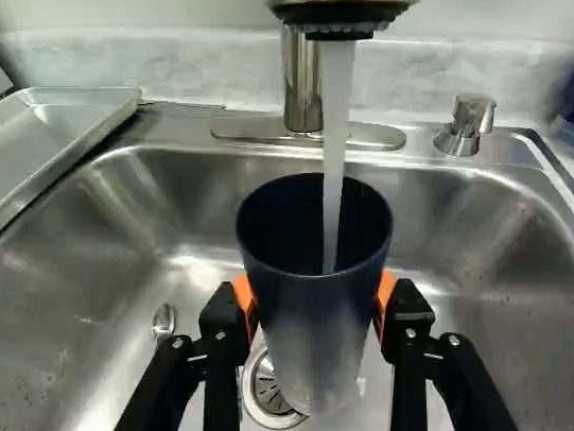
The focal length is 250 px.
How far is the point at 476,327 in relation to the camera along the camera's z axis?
11.72 inches

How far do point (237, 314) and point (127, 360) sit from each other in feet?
1.09

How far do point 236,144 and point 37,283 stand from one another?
0.857 feet

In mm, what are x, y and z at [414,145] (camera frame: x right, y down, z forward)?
(160, -87, 302)

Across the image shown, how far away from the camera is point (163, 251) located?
436 millimetres

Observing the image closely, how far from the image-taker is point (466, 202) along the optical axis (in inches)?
10.83

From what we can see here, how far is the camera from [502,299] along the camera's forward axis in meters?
0.26

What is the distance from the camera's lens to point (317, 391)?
5.85 inches

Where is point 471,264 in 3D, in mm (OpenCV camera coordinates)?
(246, 66, 308)

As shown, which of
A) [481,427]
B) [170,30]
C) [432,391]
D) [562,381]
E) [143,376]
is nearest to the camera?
[481,427]

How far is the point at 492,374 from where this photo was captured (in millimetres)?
260

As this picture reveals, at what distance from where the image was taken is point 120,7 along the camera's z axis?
0.38 metres

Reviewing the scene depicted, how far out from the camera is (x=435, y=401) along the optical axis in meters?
0.29

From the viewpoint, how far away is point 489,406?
80 millimetres

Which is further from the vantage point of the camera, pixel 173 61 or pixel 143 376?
pixel 173 61

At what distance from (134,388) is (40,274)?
0.18 metres

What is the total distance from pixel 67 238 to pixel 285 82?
306mm

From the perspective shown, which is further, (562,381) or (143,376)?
(562,381)

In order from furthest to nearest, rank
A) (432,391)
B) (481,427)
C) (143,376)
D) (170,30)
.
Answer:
(170,30) > (432,391) > (143,376) > (481,427)

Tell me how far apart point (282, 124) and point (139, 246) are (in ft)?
0.93

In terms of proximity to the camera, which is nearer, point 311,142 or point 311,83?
point 311,83

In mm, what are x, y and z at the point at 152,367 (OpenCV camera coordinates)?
(-57, 65, 111)

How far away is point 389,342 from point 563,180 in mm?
297
